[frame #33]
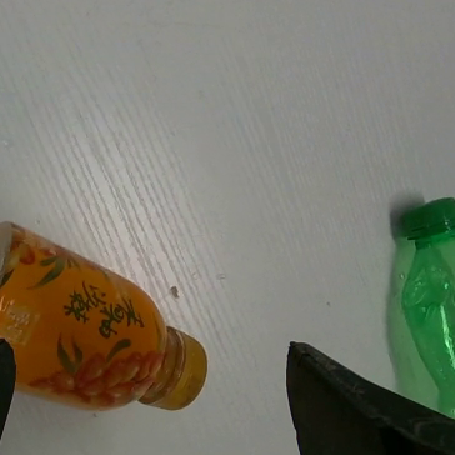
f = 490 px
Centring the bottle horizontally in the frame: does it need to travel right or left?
right
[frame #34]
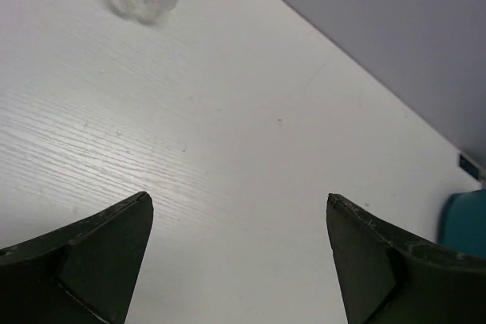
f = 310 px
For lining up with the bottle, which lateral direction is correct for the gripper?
left
